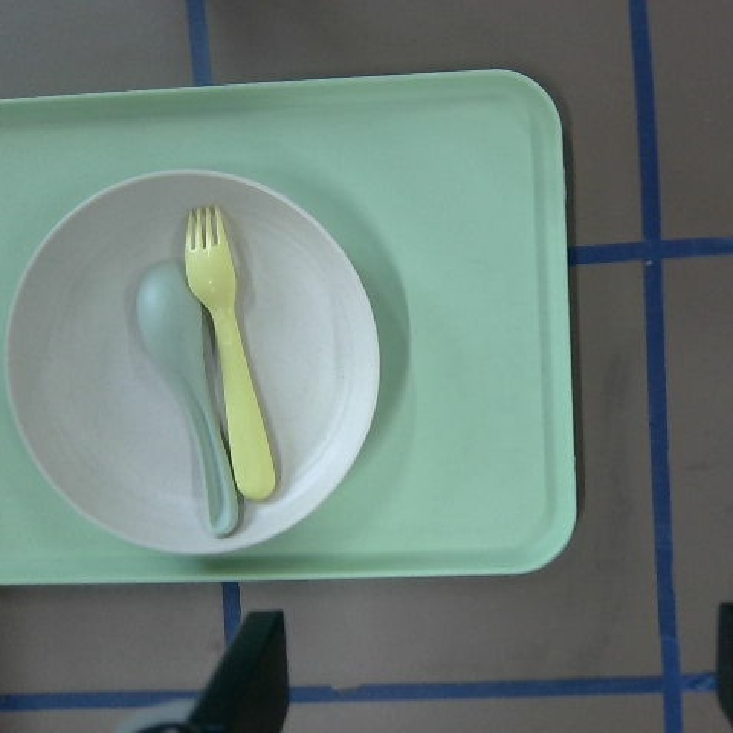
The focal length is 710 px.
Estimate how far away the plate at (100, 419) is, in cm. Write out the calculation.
Physical span ≈ 20.6 cm
Edge pixels: (192, 171), (192, 553)
Span in the image = 553 - 171 = 382 px
Depth = focal length × physical span / span in the image = 710 × 20.6 / 382 = 38.3 cm
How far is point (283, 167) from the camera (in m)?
0.392
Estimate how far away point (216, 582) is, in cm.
40.3
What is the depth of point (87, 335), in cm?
40.1
